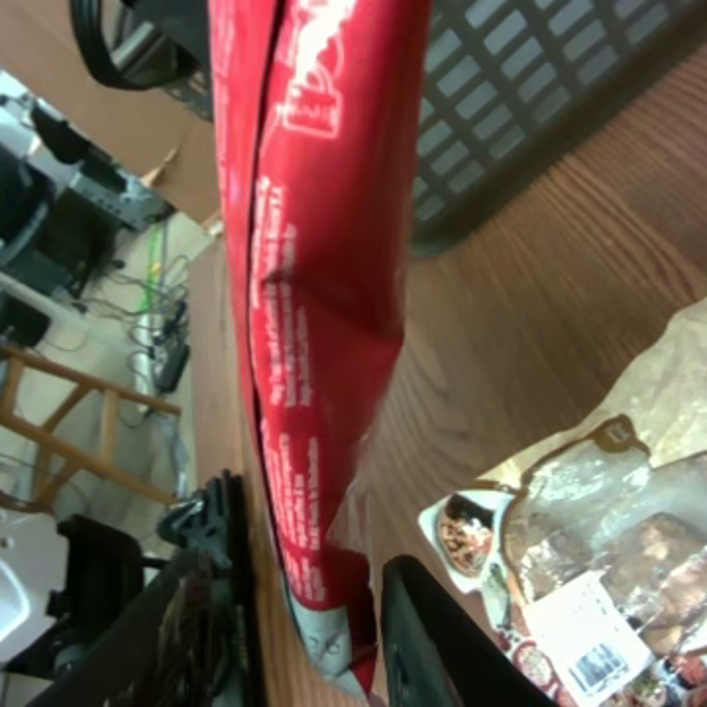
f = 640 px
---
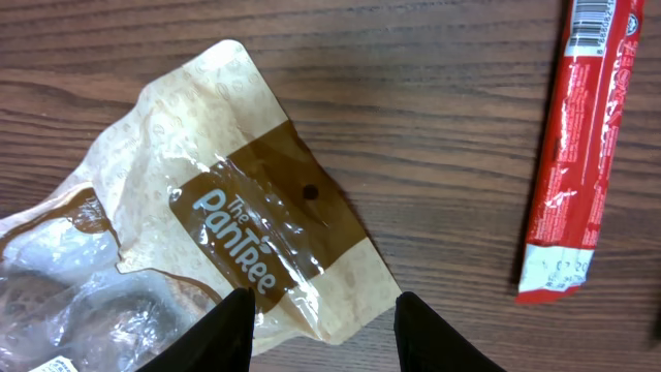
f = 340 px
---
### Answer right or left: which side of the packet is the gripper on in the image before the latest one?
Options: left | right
left

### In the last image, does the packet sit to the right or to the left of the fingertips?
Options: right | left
right

